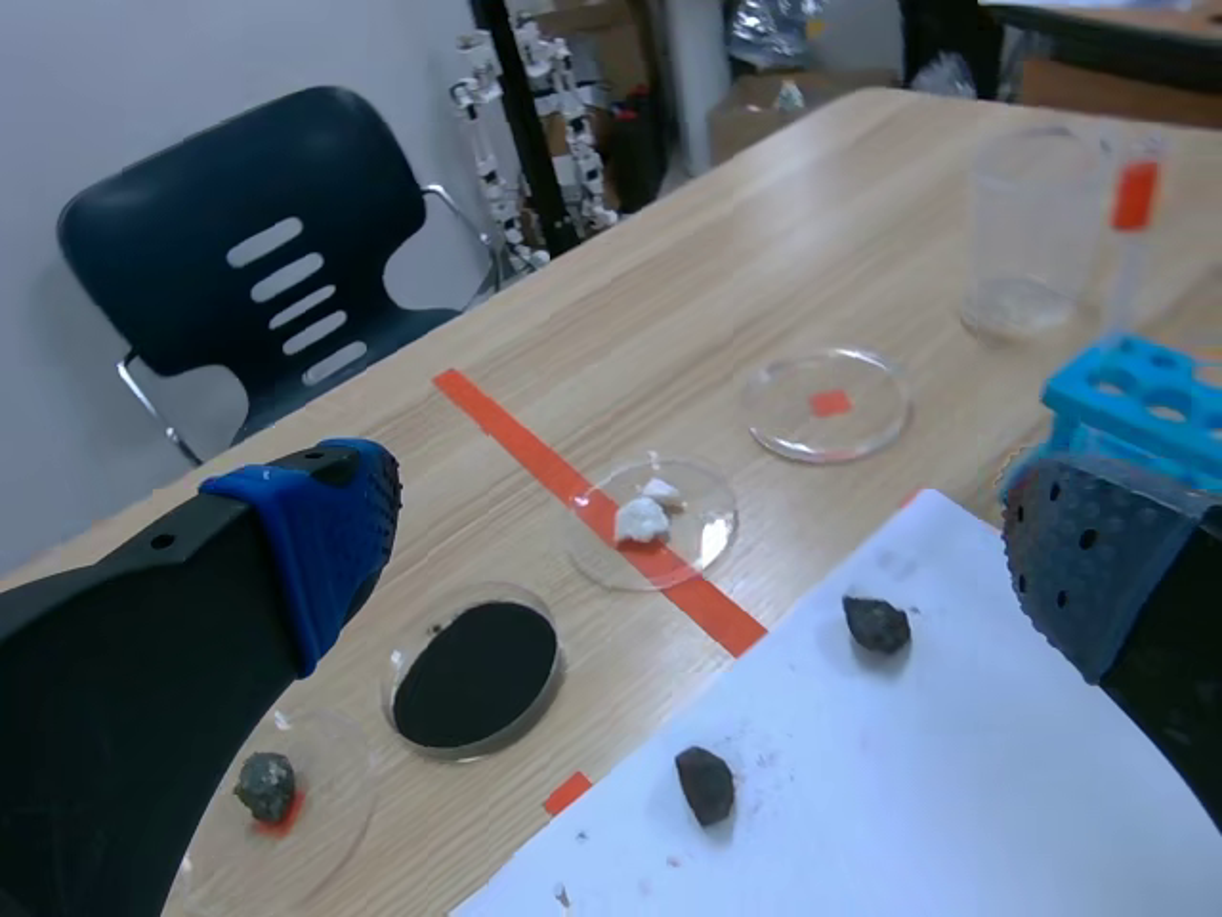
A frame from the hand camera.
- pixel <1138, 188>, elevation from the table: 14.9 cm.
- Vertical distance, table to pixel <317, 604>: 22.4 cm.
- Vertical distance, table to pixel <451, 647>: 0.0 cm.
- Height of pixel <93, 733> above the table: 24.4 cm.
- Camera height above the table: 29.3 cm.
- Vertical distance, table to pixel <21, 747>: 24.9 cm.
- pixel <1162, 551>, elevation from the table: 22.1 cm.
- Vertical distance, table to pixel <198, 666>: 23.7 cm.
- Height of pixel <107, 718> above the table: 24.3 cm.
